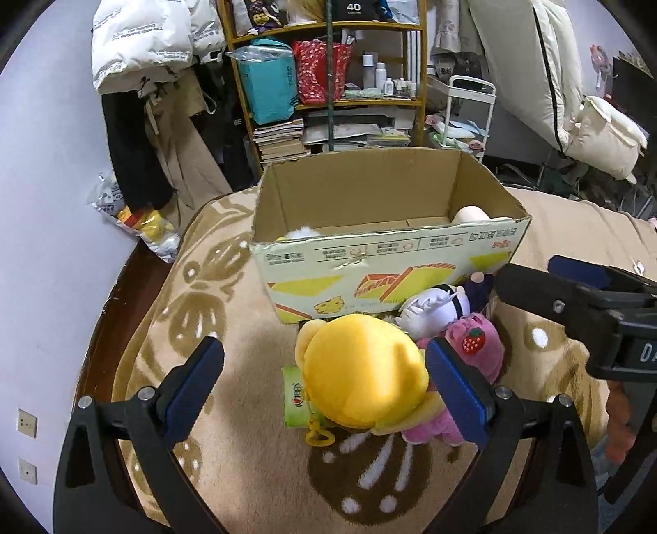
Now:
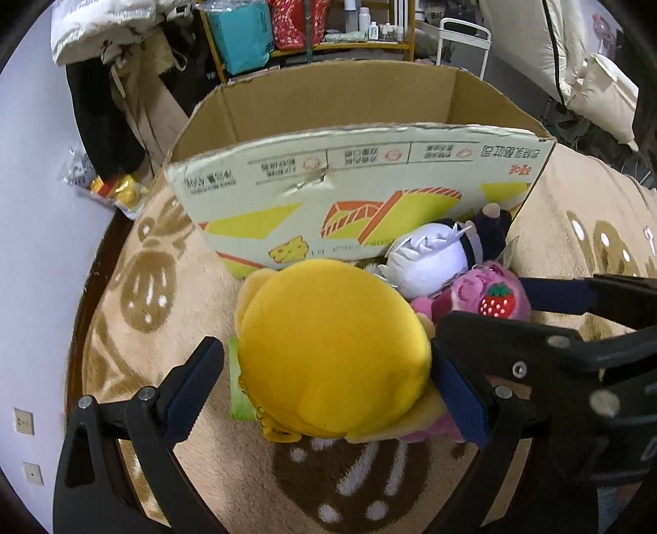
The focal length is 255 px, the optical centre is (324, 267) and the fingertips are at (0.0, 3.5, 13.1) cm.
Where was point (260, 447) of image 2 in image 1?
[299, 451]
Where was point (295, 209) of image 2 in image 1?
[339, 279]
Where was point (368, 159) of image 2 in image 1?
[391, 249]
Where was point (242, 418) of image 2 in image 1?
[293, 425]
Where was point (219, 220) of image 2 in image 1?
[284, 282]
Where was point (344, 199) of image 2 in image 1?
[373, 273]
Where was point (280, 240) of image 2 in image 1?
[325, 298]
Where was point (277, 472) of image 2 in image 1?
[311, 471]
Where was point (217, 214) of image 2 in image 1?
[283, 278]
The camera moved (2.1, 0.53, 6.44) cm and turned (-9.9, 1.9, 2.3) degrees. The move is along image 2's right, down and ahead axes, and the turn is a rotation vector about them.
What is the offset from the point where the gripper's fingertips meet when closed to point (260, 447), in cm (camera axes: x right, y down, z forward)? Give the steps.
Match in image 1: (299, 451)
Lens distortion: too large to triangulate
Estimated depth ≈ 13.6 cm
Right of the camera ≈ -4.3 cm
Down from the camera ≈ 12.1 cm
From the fingertips = (right, down, depth) - fingertips = (-4.3, 12.1, 13.6) - (0.0, 3.5, 13.1) = (-4.3, 8.6, 0.5) cm
If I closed now, would that point be between the fingertips? no
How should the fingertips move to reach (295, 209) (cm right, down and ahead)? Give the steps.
Match in image 1: (339, 279)
Lens distortion: small
Without the rotation = (339, 279) rotated by (9.9, -1.9, -2.3) degrees = (330, 234)
Disparity in x = 330 - 295 = 35 px
Pixels from centre = 330 - 324 = 6 px
Depth = (focal length × move right - pixels from centre × move ahead) / disparity = (255 × 2.1 - 6 × 6.44) / 35 = (535.5 - 38.64) / 35 = 496.86 / 35 = 14.2 cm
Right of the camera = (x - centre x) × depth / focal length = (295 - 324) × 14.2 / 255 = -1.6 cm
Down from the camera = (y - centre y) × depth / focal length = (209 - 267) × 14.2 / 255 = -3.2 cm
From the fingertips = (right, down, depth) - fingertips = (-1.6, -3.2, 14.2) - (0.0, 3.5, 13.1) = (-1.6, -6.7, 1.1) cm
If I closed now, would that point be between the fingertips? no
